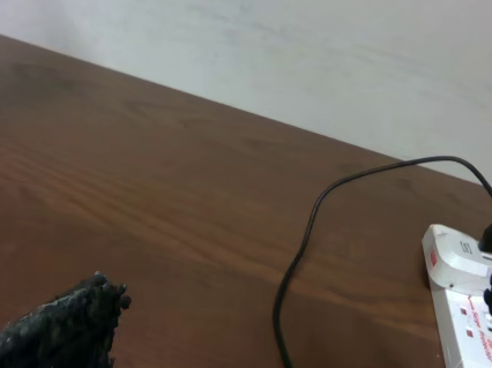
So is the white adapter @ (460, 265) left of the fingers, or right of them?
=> right
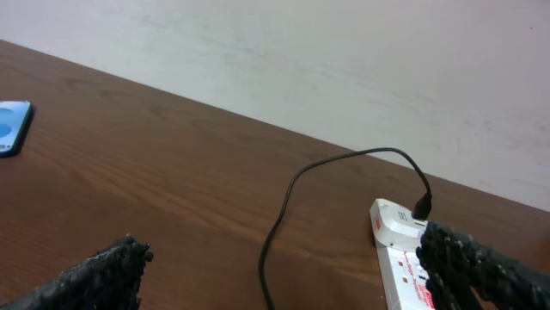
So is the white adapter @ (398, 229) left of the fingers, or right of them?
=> right
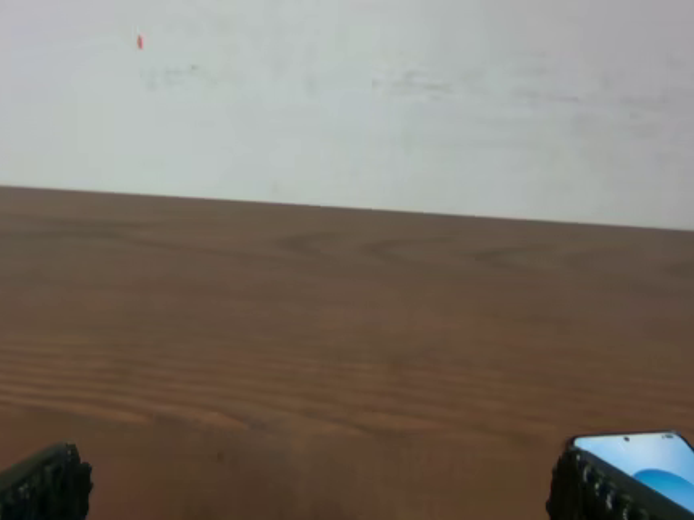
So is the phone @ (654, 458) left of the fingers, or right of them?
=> right
